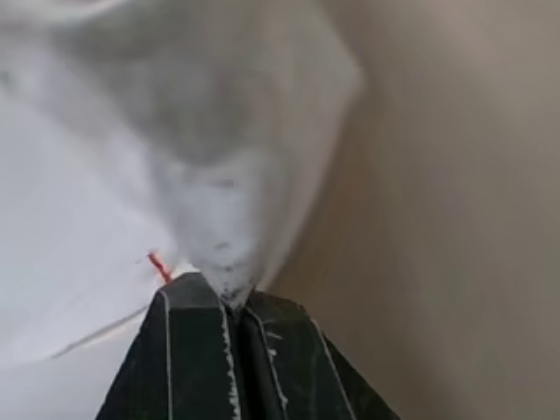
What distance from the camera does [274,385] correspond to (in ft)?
0.22

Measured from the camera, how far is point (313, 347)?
2.85 inches

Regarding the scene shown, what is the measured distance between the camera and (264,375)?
2.73 inches

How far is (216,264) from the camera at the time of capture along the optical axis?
82mm

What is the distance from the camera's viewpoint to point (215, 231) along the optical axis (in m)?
0.08

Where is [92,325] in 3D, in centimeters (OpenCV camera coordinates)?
(-3.4, 2.1, 12.3)

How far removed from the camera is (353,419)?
0.07 meters

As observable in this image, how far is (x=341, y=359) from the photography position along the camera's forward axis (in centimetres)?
7.2

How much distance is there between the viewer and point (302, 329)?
75 millimetres

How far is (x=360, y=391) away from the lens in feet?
0.23
